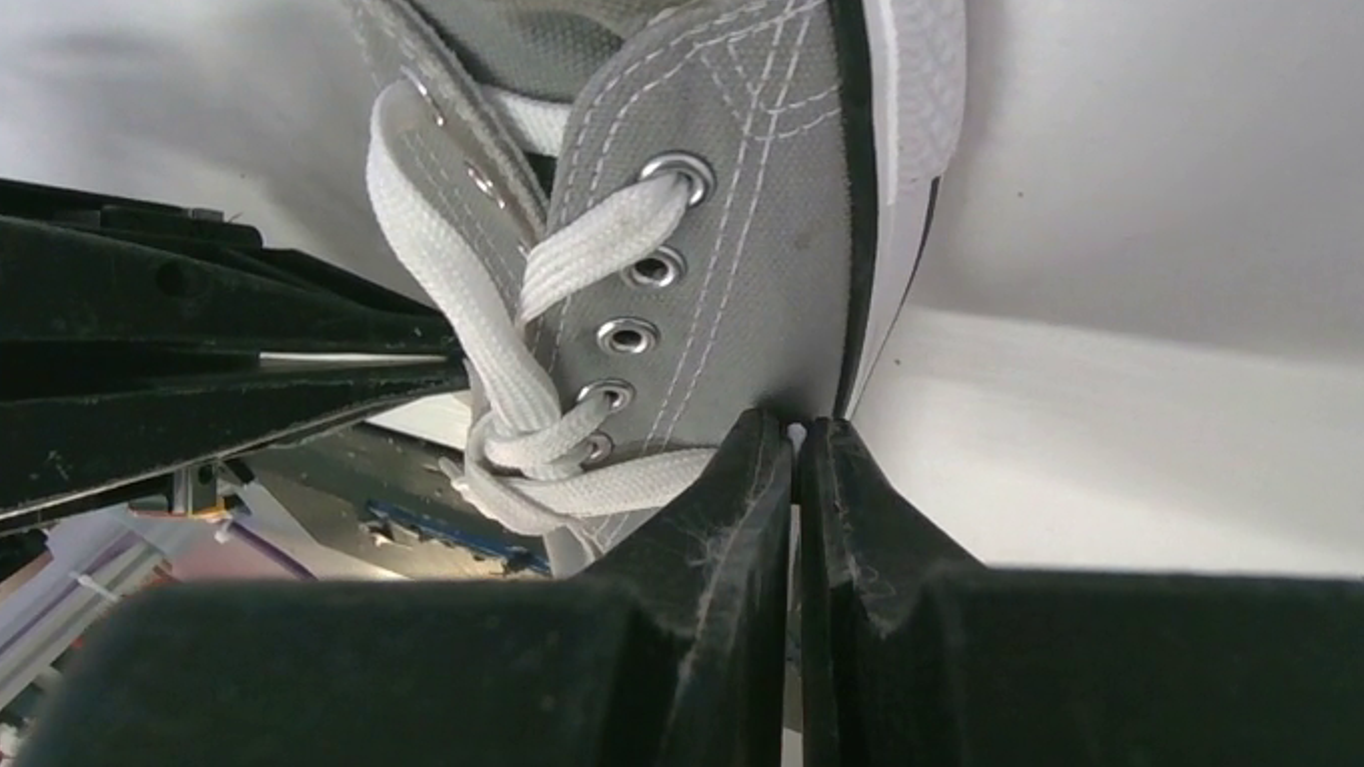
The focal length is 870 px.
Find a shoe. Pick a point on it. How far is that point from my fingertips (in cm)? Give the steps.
Where the fingertips would meet: at (797, 425), depth: about 14.9 cm
Shoe: at (661, 31), depth: about 9.6 cm
Forward = object depth - fingertip depth = 9.6 - 14.9 = -5.3 cm
Right of the fingertips: about -1.4 cm
Down from the fingertips: about -5.0 cm
Total distance = sqrt(forward^2 + right^2 + down^2) = sqrt((-5.3)^2 + (-1.4)^2 + (-5.0)^2) = 7.4 cm
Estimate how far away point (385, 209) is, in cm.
11.7
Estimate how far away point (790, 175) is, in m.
0.113
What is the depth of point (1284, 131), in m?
0.116
